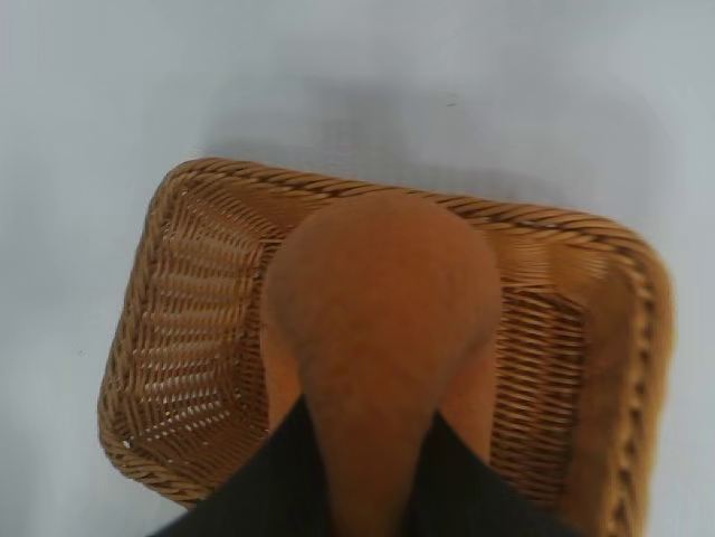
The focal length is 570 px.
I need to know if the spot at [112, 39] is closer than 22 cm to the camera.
no
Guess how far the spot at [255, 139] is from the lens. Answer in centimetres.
35.8 cm
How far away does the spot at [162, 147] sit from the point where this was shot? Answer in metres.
0.380 m
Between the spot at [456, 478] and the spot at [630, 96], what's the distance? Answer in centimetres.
26.5 cm
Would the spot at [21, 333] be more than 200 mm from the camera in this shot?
yes
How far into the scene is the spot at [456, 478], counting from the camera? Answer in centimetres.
7.8 cm
